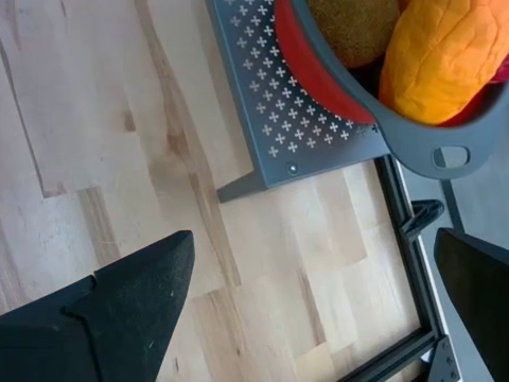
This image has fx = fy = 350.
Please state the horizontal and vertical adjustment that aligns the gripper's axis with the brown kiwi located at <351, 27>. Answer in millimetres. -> It's 22 mm right and 72 mm up in the gripper's frame.
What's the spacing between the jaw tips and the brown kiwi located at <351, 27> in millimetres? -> 131 mm away.
